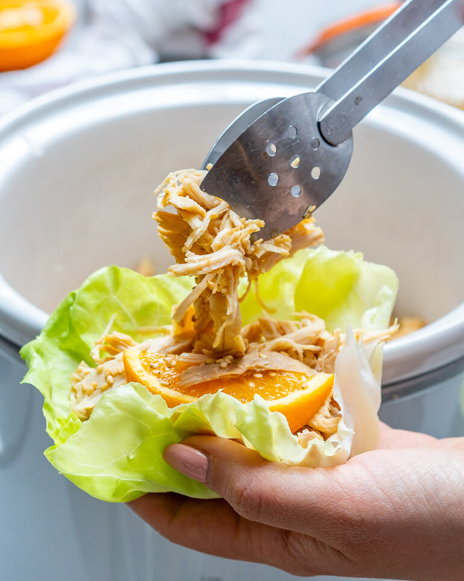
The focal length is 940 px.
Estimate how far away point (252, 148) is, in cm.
30.8
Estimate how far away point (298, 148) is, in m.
0.321
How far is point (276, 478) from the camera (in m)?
0.293
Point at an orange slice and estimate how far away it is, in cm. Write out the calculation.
Location: (240, 388)
Edge pixels: (125, 368), (325, 399)
Span in the image = √((325 − 125)² + (399 − 368)²) = 202 px
Physical span ≈ 6.8 cm
Distance = focal length × physical span / span in the image = 940 × 6.8 / 202 = 31.6 cm
